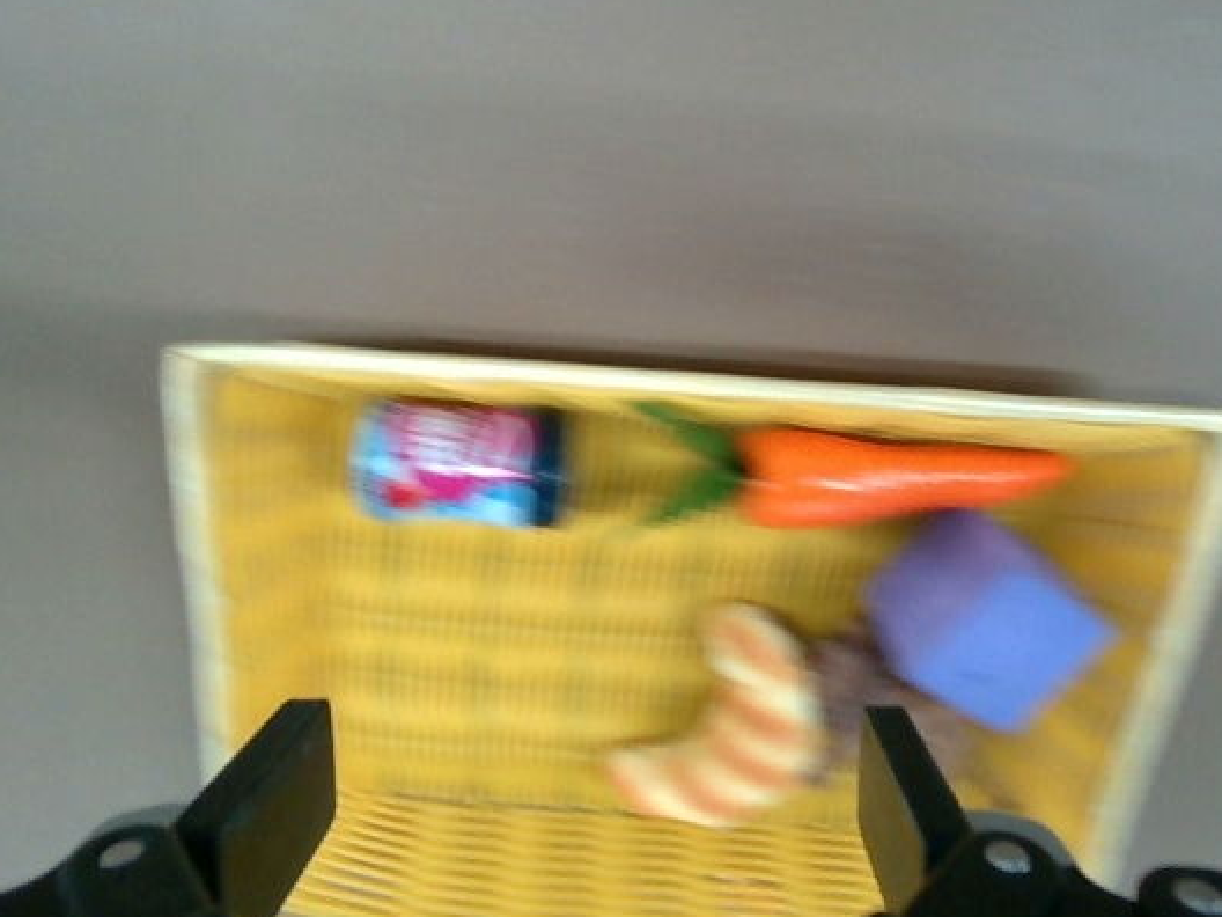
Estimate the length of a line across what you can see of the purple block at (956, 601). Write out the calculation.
Physical size ≈ 8.4 cm
Edges: (903, 548), (1053, 698)
Size in pixels = √((1053 − 903)² + (698 − 548)²) = 212 px
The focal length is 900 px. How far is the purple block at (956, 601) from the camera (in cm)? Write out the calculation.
Distance = focal length × physical size ÷ size in pixels = 900 × 8.4 ÷ 212 = 35.7 cm
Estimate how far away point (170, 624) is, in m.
0.410
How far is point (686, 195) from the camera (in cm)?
35.4
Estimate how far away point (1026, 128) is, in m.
0.350
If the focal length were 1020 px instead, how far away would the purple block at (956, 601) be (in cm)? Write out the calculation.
Distance = focal length × physical size ÷ size in pixels = 1020 × 8.4 ÷ 212 = 40.4 cm
